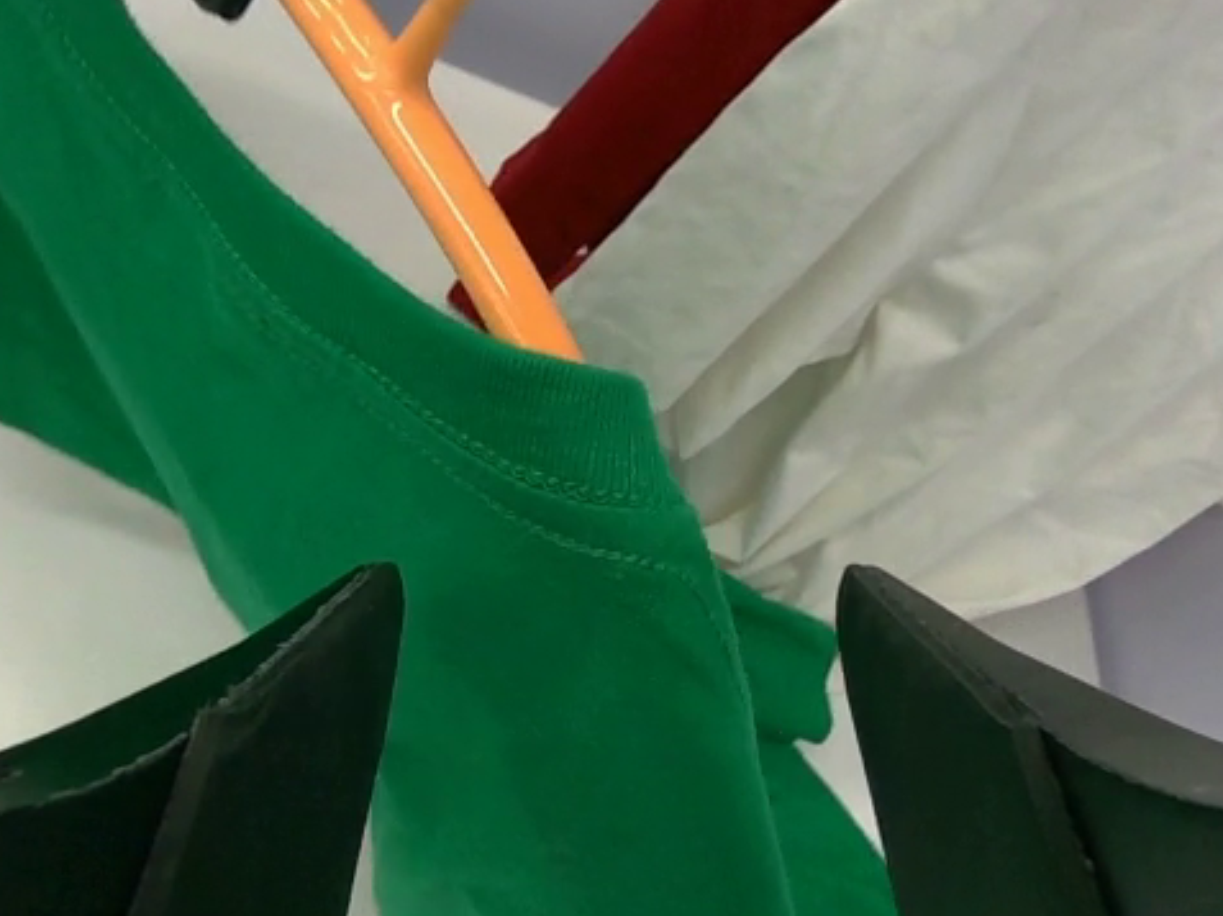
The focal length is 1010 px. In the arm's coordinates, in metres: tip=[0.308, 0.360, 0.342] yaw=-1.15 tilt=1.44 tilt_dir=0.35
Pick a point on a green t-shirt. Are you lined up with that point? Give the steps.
Green t-shirt: pixel (614, 858)
Spot straight below the gripper: (615, 588)
Gap right in the image ≈ 0.014 m
Gap up in the image ≈ -0.032 m
Image right, in the arm's axes = (cos(yaw), sin(yaw)) = (cos(-1.15), sin(-1.15)) = (0.408, -0.913)
Image up, in the arm's axes = (-sin(yaw), cos(yaw)) = (0.913, 0.408)
Move = gap right × image right + gap up × image up = 0.014 × (0.408, -0.913) + (-0.032) × (0.913, 0.408) = (-0.024, -0.026) m
Target = tip + move = (0.308, 0.360) + (-0.024, -0.026) = (0.284, 0.334) m
Length of the move = √((-0.024)² + (-0.026)²) = 0.035 m
Lined up (within 0.02 m)? 0.035 ≥ 0.02, so no
